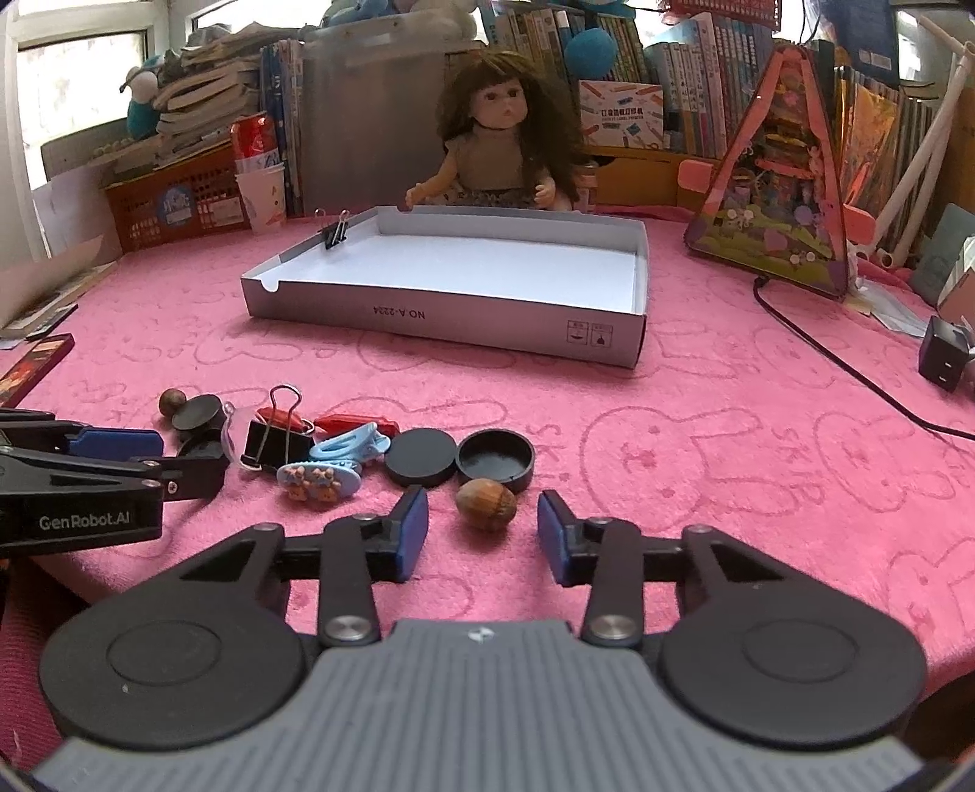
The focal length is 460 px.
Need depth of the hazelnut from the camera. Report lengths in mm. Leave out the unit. 164
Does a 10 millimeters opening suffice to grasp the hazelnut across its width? No
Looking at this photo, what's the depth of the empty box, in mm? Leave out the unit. 281
